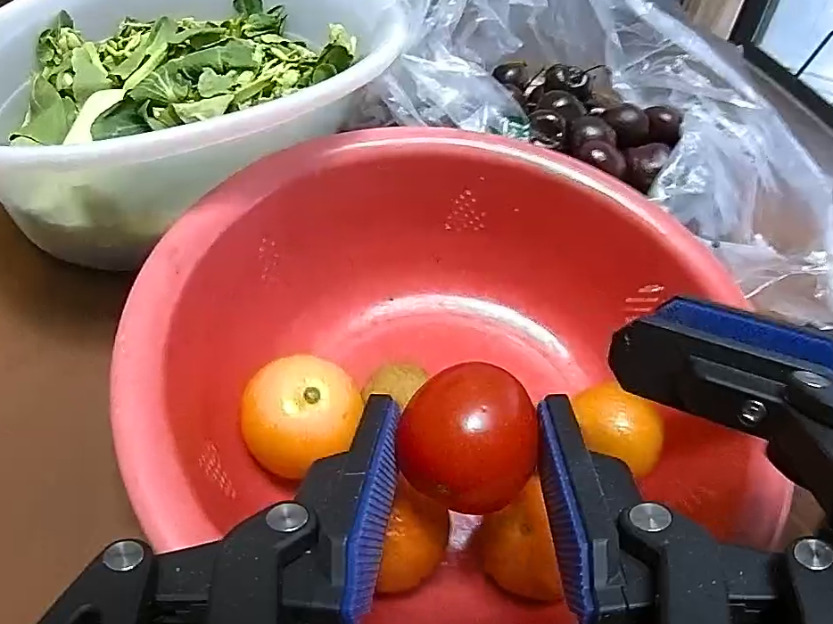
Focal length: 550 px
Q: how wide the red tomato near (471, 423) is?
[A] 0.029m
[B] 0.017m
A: [A]
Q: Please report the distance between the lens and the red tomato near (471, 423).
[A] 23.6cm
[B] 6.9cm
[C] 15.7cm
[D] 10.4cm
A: [D]
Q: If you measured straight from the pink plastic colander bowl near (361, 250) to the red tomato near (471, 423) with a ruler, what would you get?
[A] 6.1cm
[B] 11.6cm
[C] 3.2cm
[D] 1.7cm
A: [B]
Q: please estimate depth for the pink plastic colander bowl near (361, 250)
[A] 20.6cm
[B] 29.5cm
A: [A]
